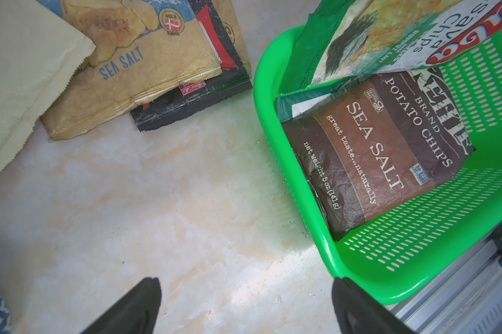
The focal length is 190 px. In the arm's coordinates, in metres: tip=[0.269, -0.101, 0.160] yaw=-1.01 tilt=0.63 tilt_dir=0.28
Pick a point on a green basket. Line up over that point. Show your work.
Green basket: pixel (396, 252)
Going straight down, the gripper lands at: (217, 234)
Offset right in the picture ~ 0.195 m
Offset up in the picture ~ -0.014 m
Picture right, in the arm's axes = (cos(yaw), sin(yaw)) = (cos(-1.01), sin(-1.01)) = (0.532, -0.847)
Picture up, in the arm's axes = (-sin(yaw), cos(yaw)) = (0.847, 0.532)
Move = offset right * picture right + offset up * picture up = 0.195 * (0.532, -0.847) + (-0.014) * (0.847, 0.532) = (0.092, -0.173) m
Goal = tip + move = (0.269, -0.101) + (0.092, -0.173) = (0.361, -0.274) m
Distance to move = sqrt(0.092**2 + (-0.173)**2) = 0.196 m
Lined up already (within 0.02 m)? 0.196 >= 0.02, so no
